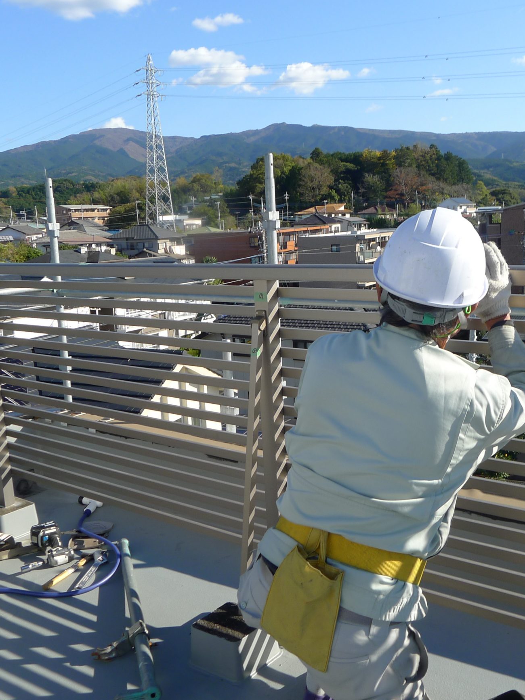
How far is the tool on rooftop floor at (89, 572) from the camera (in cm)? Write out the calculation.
Edge pixels: (105, 550), (80, 589)
Physical span ≈ 22.4 cm
Apparent span = √((105 - 80)² + (589 - 550)²) = 46 px
Focal length ≈ 660 px
Depth = focal length × physical span / apparent span = 660 × 22.4 / 46 = 321.4 cm
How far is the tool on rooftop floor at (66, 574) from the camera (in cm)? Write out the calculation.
Edge pixels: (42, 590), (89, 556)
Physical span ≈ 28.1 cm
Apparent span = √((89 - 42)² + (590 - 556)²) = 58 px
Depth = focal length × physical span / apparent span = 660 × 28.1 / 58 = 319.8 cm
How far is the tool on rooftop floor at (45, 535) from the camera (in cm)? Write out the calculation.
Edge pixels: (30, 535), (60, 535)
Physical span ≈ 15.4 cm
Apparent span = 60 - 30 = 30 px
Depth = focal length × physical span / apparent span = 660 × 15.4 / 30 = 338.8 cm
